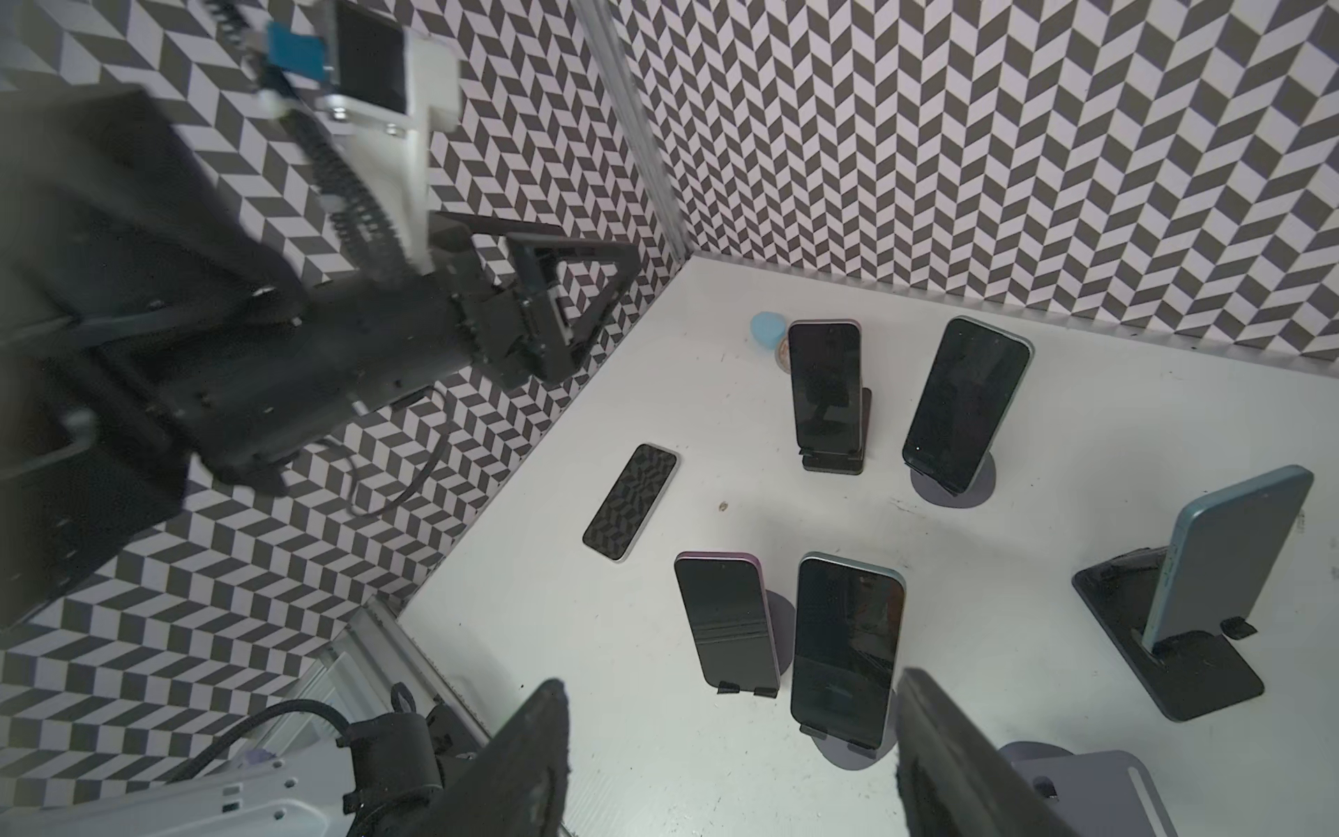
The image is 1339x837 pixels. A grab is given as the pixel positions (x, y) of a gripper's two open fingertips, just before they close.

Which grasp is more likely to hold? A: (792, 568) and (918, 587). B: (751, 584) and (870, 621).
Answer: A

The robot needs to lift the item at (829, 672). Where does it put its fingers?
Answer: [[793, 581], [916, 621]]

